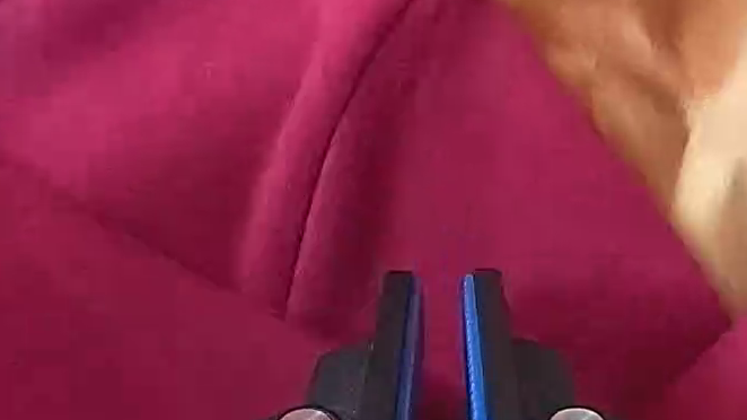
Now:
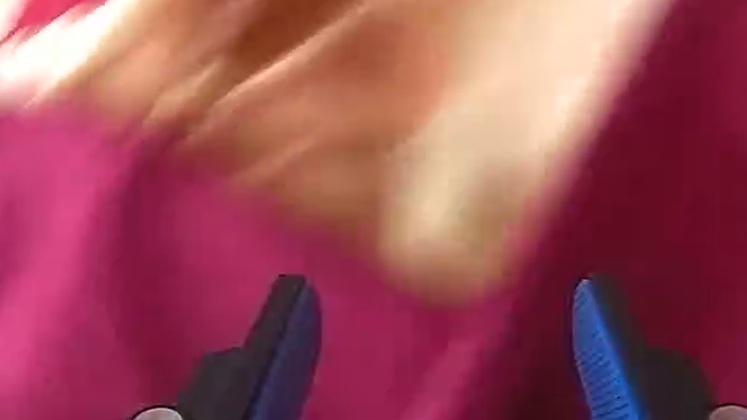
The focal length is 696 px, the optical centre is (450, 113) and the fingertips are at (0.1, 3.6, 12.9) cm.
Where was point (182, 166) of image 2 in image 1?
[503, 12]
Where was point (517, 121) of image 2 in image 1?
out of view
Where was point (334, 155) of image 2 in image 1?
[628, 85]
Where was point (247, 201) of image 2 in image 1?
[559, 86]
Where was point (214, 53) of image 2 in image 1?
out of view
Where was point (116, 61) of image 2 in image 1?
out of view
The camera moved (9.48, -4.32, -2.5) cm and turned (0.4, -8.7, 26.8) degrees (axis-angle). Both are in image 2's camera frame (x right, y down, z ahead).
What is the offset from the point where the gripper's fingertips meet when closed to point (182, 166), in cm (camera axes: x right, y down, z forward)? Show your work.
Match in image 1: (503, 12)
Lens distortion: significant, but it mostly cancels in the depth
With the camera's turn undone = (503, 12) rotated by (-0.4, 8.7, -26.8) degrees = (556, -23)
Parallax in x = 556 − 182 = 374 px
Pixels from centre = 556 − 450 = 106 px
Depth = (focal length × move right − pixels from centre × move ahead) / parallax = (696 × 9.48 − 106 × (-2.5)) / 374 = (6598.08 − (-265)) / 374 = 6863.08 / 374 = 18.4 cm
Right of the camera ≈ -7.4 cm
Down from the camera ≈ 1.5 cm
Offset = (right, down, depth) − fingertips = (-7.4, 1.5, 18.4) − (0.1, 3.6, 12.9) = (-7.5, -2.1, 5.5) cm
Between the fingers? no
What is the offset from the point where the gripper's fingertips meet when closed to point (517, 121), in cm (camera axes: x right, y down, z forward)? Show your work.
Match in image 1: out of view, so can't triangulate
Estimated depth ≈ 20.0 cm
Right of the camera = (x − centre x) × depth / focal length = (517 − 450) × 20.0 / 696 = 1.9 cm
Down from the camera = (y − centre y) × depth / focal length = (121 − 113) × 20.0 / 696 = 0.2 cm
Offset = (right, down, depth) − fingertips = (1.9, 0.2, 20.0) − (0.1, 3.6, 12.9) = (1.8, -3.4, 7.1) cm
Between the fingers? no
